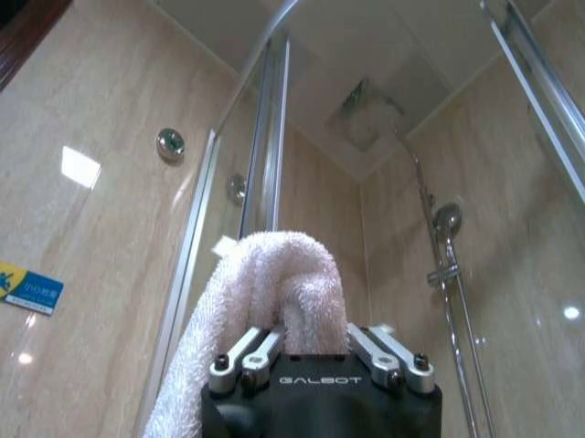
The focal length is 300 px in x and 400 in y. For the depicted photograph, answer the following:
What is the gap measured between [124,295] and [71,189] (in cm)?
26.4

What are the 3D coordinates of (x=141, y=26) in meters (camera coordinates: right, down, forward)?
(-0.610, -0.578, 1.158)

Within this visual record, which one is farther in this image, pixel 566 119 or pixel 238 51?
pixel 238 51

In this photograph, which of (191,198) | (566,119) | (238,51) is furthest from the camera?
(238,51)

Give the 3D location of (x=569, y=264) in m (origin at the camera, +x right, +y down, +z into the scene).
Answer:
(0.758, 0.089, 0.822)

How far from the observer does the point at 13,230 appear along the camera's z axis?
68.8 cm

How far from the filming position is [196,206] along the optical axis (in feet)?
3.264

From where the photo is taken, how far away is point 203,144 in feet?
3.680

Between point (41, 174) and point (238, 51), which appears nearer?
point (41, 174)

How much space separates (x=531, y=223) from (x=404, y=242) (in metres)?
0.459

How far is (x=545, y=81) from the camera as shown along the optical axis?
0.613 metres

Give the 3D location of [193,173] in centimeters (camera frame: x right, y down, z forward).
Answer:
(-36.4, -12.8, 104.6)

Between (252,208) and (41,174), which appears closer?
(252,208)

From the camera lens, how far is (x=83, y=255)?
75.4 centimetres

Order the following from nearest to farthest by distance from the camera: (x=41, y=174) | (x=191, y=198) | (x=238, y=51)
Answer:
(x=41, y=174) < (x=191, y=198) < (x=238, y=51)

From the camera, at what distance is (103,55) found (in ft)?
3.331

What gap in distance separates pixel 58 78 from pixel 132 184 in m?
0.327

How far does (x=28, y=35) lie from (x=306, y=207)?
101.3 centimetres

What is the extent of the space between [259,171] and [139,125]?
58.9 cm

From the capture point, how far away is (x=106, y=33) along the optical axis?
1055 mm

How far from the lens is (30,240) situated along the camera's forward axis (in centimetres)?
70.0

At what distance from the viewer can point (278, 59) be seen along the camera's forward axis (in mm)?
852

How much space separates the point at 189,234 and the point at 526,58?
95.0 centimetres
